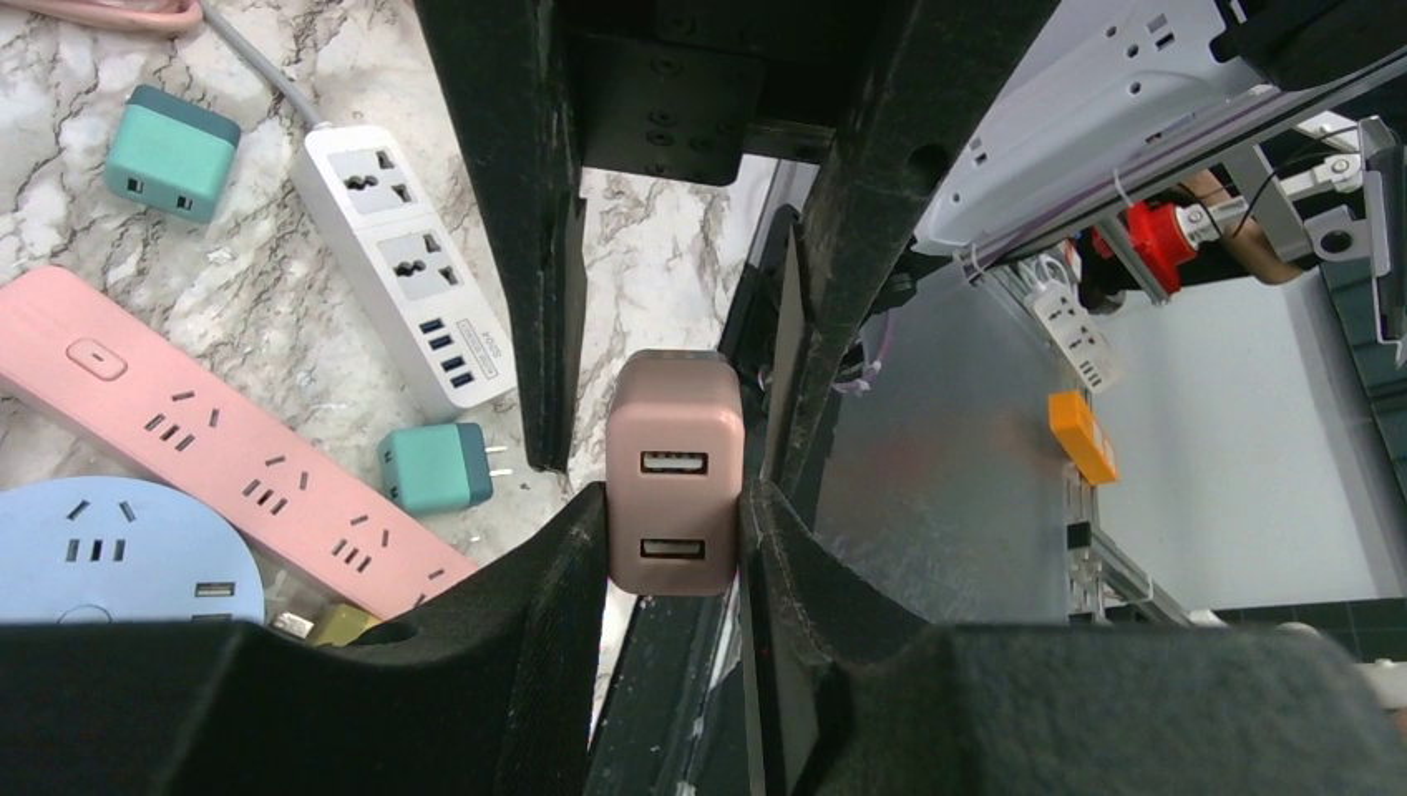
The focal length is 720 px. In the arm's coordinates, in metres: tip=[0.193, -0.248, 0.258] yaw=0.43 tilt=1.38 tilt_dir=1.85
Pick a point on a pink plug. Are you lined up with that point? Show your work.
Pink plug: at (676, 448)
Going straight down, the gripper lands at: (675, 495)
Error right in the picture ≈ -0.012 m
Error up in the picture ≈ 0.002 m
Picture right, in the arm's axes = (cos(yaw), sin(yaw)) = (cos(0.43), sin(0.43)) = (0.909, 0.417)
Picture up, in the arm's axes = (-sin(yaw), cos(yaw)) = (-0.417, 0.909)
Move = error right × picture right + error up × picture up = -0.012 × (0.909, 0.417) + 0.002 × (-0.417, 0.909) = (-0.012, -0.003) m
Goal = tip + move = (0.193, -0.248) + (-0.012, -0.003) = (0.181, -0.251) m
Length of the move = √((-0.012)² + (-0.003)²) = 0.012 m
Lined up (within 0.02 m)? 0.012 < 0.02, so yes
